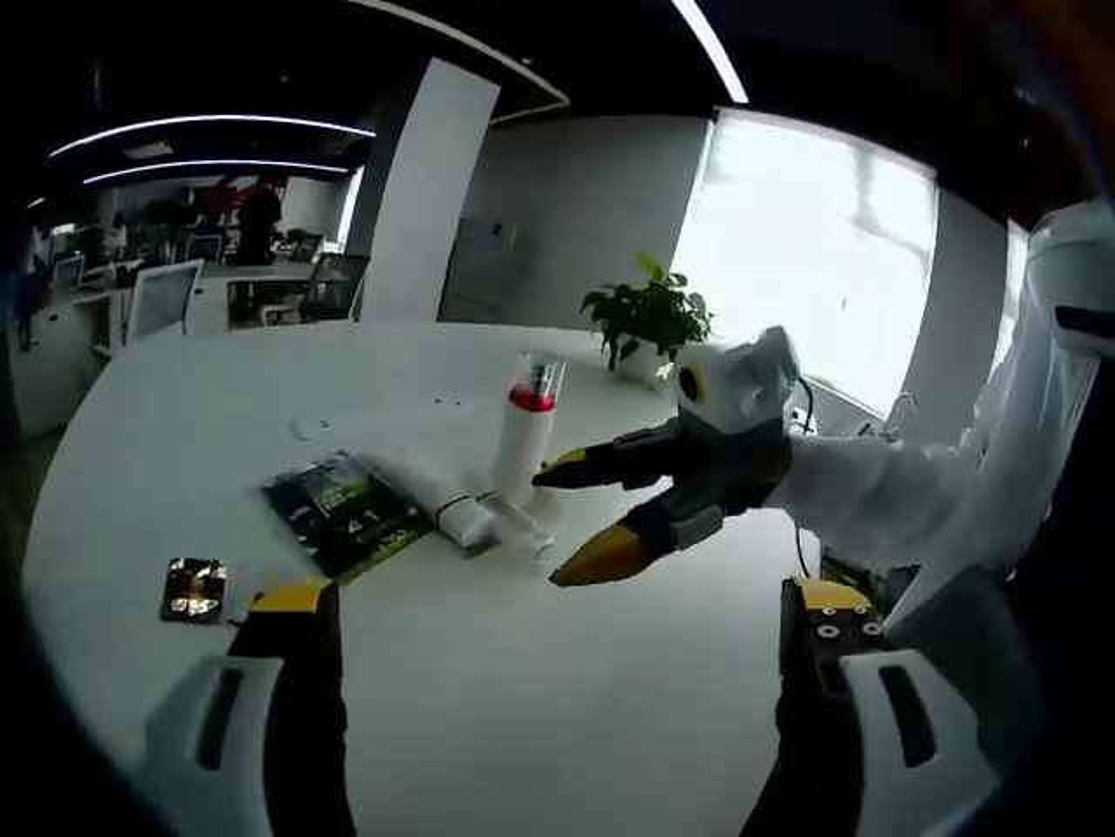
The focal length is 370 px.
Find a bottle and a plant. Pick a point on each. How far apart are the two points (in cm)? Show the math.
Bottle: at (532, 400), depth ≈ 33.4 cm
Plant: at (659, 314), depth ≈ 95.9 cm
Gap across the image ≈ 39.6 cm
Depth gap = 95.9 − 33.4 = 62.5 cm
Distance = √(gap across the image² + depth gap²) = √(39.6² + 62.5²) = 74.0 cm
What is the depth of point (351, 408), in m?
0.47
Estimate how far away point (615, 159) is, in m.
2.43
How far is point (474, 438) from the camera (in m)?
0.50
